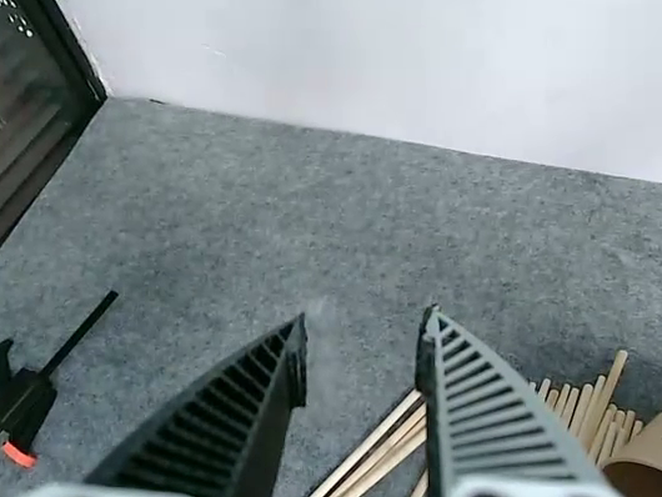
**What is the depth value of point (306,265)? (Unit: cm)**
43.9

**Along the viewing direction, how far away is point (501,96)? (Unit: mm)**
421

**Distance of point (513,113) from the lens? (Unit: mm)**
430

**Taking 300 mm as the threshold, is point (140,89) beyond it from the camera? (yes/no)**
Yes.

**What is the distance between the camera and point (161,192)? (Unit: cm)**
49.9

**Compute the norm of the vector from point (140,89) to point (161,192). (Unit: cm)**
13.2

